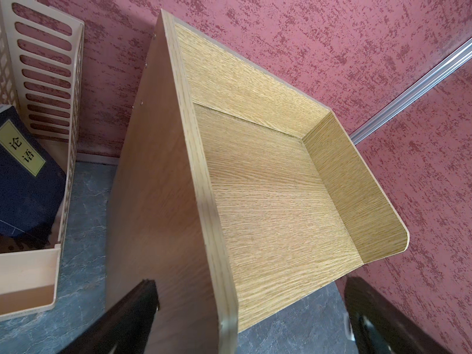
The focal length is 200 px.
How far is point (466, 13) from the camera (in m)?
0.47
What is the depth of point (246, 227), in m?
0.21
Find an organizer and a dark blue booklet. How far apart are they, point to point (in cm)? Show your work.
Organizer: pixel (26, 64), depth ~ 31.1 cm
Dark blue booklet: pixel (16, 176), depth ~ 29.2 cm
Offset in the image plane ~ 16.5 cm
Depth offset = 31.1 - 29.2 = 1.9 cm
Straight-line distance = sqrt(offset in the image plane**2 + depth offset**2) = sqrt(16.5**2 + 1.9**2) = 16.6 cm
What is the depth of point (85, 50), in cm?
32.0
